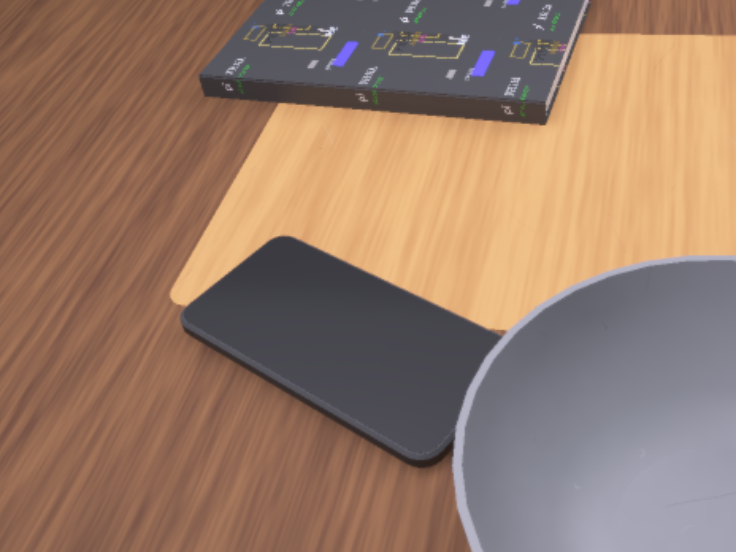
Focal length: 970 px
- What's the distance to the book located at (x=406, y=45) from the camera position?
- 58.7 cm.
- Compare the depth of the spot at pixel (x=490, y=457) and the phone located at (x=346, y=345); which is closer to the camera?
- The spot at pixel (x=490, y=457).
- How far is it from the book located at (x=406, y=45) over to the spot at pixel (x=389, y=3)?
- 5.8 cm.
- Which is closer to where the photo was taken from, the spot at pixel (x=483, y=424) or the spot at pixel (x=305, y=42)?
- The spot at pixel (x=483, y=424).
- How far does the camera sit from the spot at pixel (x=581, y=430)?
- 35.7 cm.
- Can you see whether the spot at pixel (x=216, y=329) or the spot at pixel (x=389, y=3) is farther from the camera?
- The spot at pixel (x=389, y=3).
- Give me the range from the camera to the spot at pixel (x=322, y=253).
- 46.4 cm.
